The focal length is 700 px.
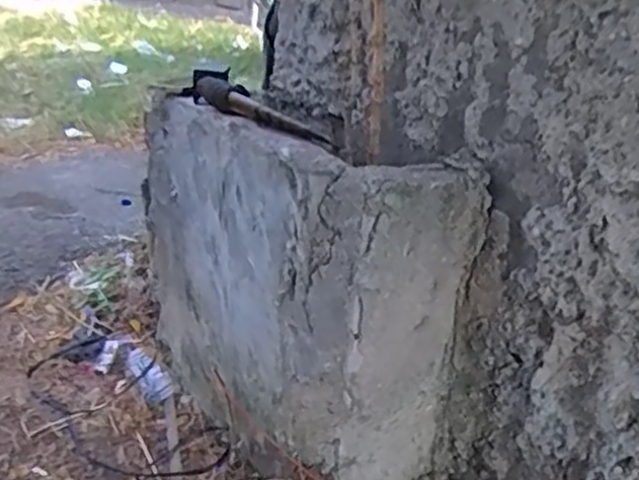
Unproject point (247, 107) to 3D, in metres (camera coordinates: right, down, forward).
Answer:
(-0.109, -0.198, 1.144)

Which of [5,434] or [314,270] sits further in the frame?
[5,434]

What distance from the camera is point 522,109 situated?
3.268ft

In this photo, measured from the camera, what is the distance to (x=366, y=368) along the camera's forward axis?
1.046m

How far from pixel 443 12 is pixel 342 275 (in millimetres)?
430

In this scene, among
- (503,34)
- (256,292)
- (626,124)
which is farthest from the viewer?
(256,292)

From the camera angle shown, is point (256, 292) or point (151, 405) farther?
point (151, 405)

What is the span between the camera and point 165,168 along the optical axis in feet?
4.588

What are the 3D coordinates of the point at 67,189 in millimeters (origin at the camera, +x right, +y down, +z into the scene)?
(-846, -154, 2459)

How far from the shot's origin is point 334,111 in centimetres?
135.3

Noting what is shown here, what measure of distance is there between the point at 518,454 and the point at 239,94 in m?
0.712

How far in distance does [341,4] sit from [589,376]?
75.2cm

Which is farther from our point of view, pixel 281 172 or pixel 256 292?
pixel 256 292

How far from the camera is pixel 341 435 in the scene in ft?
3.515

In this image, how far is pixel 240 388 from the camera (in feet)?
4.028

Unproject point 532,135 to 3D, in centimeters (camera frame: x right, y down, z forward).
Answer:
(29.3, -13.9, 98.1)

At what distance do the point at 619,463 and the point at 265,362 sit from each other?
1.839ft

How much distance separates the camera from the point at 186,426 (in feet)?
4.483

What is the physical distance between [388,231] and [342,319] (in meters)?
0.145

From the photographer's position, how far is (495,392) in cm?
107.5

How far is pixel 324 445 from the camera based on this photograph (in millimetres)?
1080

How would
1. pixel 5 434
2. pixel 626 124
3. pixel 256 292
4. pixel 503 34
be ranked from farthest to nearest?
1. pixel 5 434
2. pixel 256 292
3. pixel 503 34
4. pixel 626 124

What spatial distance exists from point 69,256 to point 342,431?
1127 millimetres
